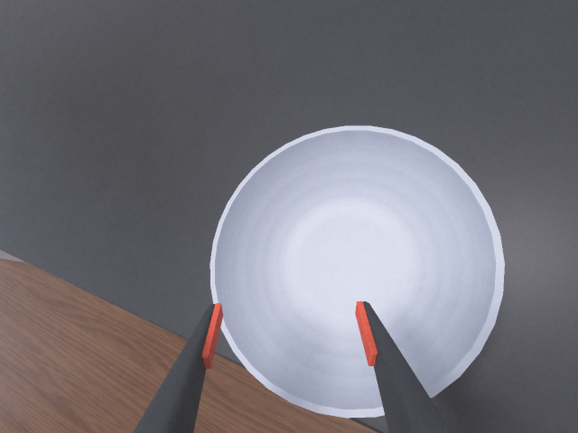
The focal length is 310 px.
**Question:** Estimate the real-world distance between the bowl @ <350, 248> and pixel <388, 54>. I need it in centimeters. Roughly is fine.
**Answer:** 15 cm

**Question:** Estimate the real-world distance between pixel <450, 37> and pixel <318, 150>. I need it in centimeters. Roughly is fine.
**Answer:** 13 cm

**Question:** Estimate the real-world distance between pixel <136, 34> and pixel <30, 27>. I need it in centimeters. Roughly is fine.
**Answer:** 24 cm

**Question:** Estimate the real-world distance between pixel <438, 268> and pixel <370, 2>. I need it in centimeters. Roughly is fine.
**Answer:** 21 cm

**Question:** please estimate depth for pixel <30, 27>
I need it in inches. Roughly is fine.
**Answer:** 18 in

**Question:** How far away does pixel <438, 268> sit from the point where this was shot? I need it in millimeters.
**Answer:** 159 mm

